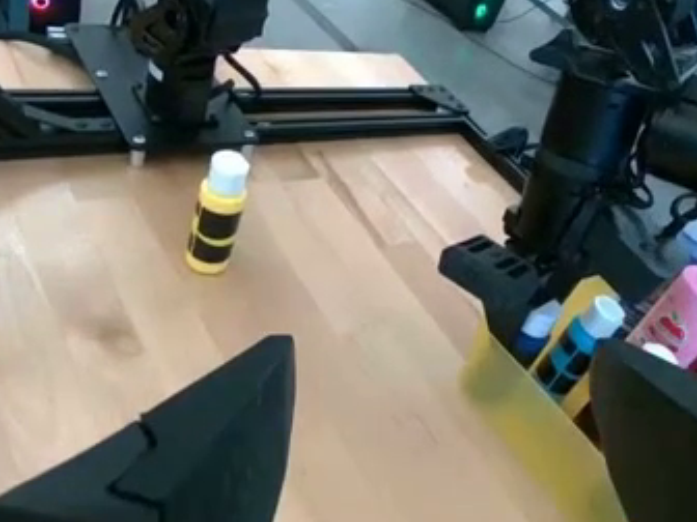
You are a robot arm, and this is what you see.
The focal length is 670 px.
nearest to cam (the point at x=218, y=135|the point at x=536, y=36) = point at x=218, y=135
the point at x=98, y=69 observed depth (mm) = 650
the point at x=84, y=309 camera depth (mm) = 476
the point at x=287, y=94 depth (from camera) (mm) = 747
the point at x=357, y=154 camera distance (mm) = 736
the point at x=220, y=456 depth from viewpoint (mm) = 72
